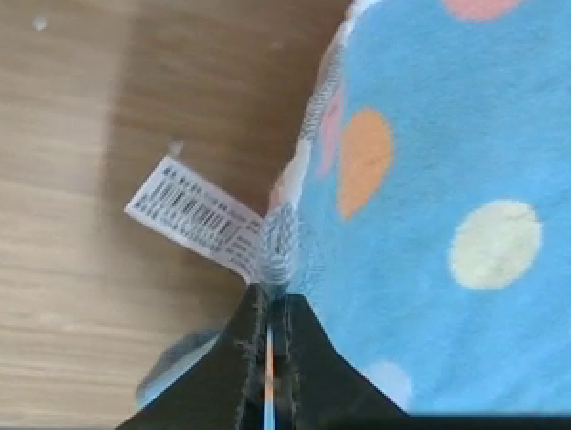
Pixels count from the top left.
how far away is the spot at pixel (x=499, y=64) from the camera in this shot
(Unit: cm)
Roughly 29.8 centimeters from the viewpoint.
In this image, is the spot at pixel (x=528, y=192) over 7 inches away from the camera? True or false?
true
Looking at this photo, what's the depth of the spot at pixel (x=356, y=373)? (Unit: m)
That's 0.096 meters.
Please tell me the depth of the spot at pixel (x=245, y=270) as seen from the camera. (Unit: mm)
I'd estimate 306 millimeters.
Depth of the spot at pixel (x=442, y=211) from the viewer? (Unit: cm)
The depth is 31.9 centimeters.
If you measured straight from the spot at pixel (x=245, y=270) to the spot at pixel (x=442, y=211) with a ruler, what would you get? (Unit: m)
The distance is about 0.087 meters.
